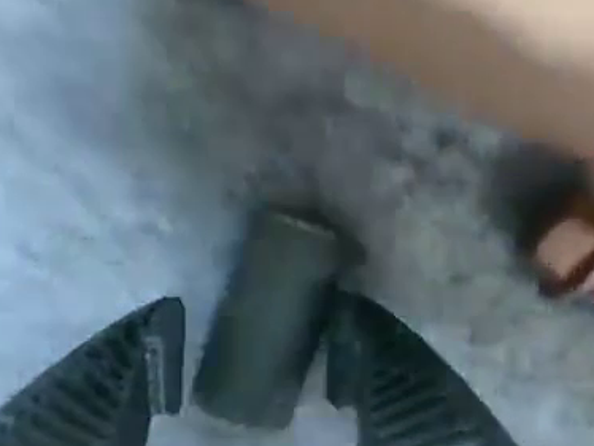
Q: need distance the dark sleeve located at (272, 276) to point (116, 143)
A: About 0.042 metres.
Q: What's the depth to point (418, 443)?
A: About 0.092 metres.
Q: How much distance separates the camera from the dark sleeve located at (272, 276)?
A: About 0.126 metres.
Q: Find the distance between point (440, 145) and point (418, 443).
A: About 0.058 metres.
